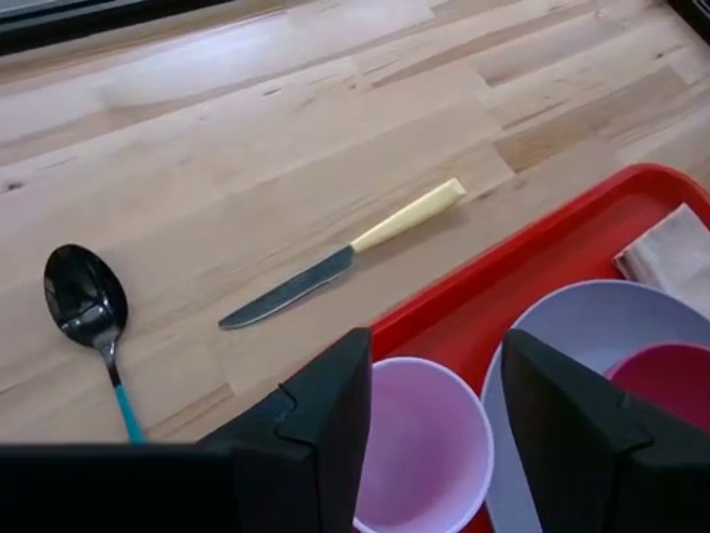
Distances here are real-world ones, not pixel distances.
The segment joining point (361, 225) and point (200, 332) has a length of 0.142 metres.
Of point (173, 52) and point (616, 400), the camera is farther from point (173, 52).
Of point (200, 332) and point (641, 410), the one sitting further away is point (200, 332).
